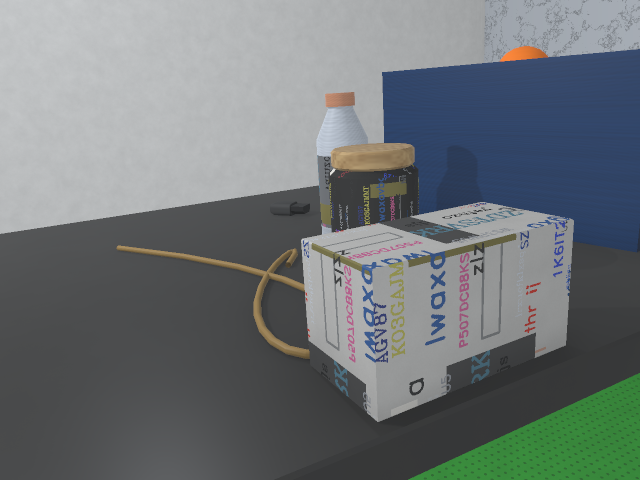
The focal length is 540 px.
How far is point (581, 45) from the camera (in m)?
3.138
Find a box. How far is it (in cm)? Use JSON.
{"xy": [435, 301], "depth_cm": 26.0}
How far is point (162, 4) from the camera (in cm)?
271.7
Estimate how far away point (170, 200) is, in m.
2.938
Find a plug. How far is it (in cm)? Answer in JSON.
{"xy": [289, 208], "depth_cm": 69.3}
